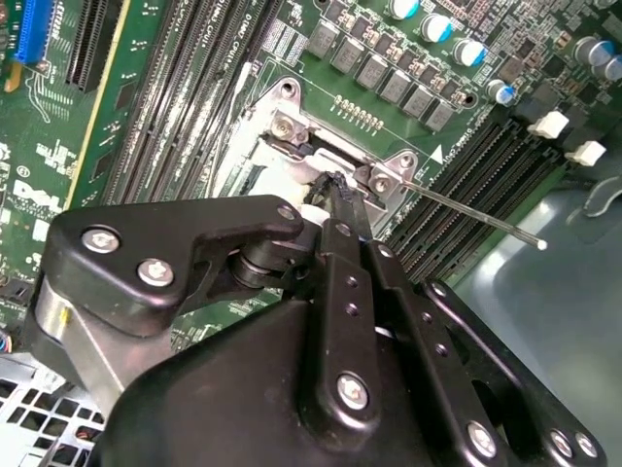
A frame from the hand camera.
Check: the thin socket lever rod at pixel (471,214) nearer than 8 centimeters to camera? no
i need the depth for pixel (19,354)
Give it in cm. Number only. 25.2
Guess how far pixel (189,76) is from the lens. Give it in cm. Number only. 14.3
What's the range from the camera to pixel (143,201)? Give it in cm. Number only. 17.0
